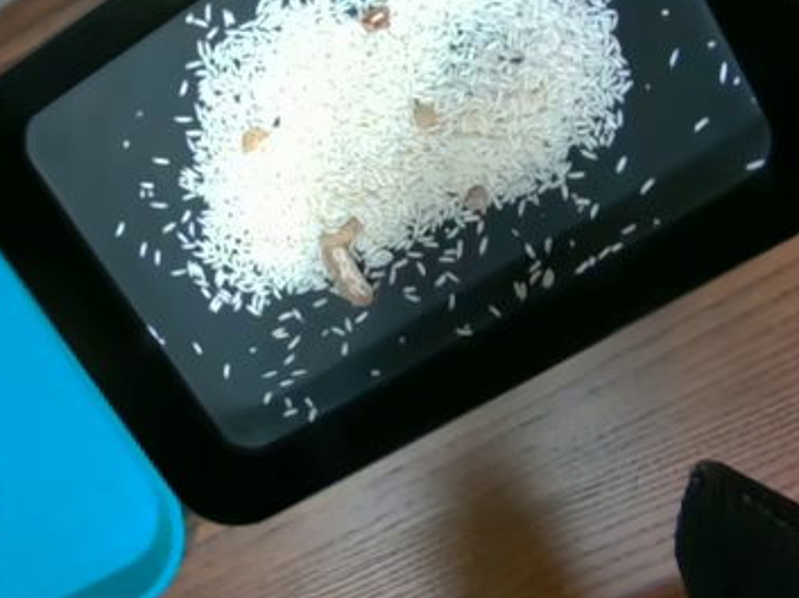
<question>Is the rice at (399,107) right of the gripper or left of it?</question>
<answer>right</answer>
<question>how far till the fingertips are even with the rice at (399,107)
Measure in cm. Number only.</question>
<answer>20.2</answer>
